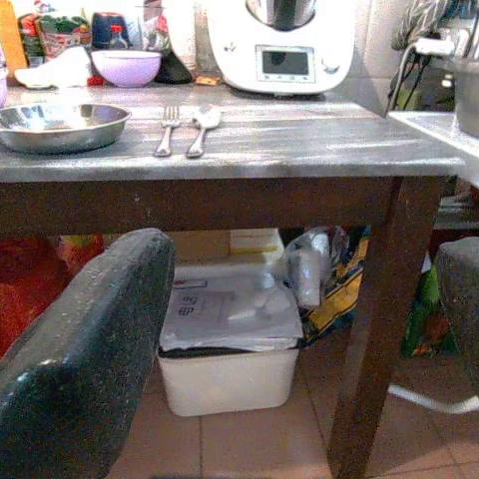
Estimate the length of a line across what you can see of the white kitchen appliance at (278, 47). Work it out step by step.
Physical size ~ 28.4 cm
Endpoints: (212, 47), (352, 47)
Size in pixels = 352 - 212 = 140 px
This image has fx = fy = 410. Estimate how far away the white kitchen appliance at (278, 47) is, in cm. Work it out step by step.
Distance = focal length * physical size / size in pixels = 410 * 28.4 / 140 = 83.2 cm
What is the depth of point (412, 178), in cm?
50.0
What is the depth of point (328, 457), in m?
0.870
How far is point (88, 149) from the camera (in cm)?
44.8
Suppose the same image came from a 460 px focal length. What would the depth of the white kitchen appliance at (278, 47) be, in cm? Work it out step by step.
Distance = focal length * physical size / size in pixels = 460 * 28.4 / 140 = 93.3 cm
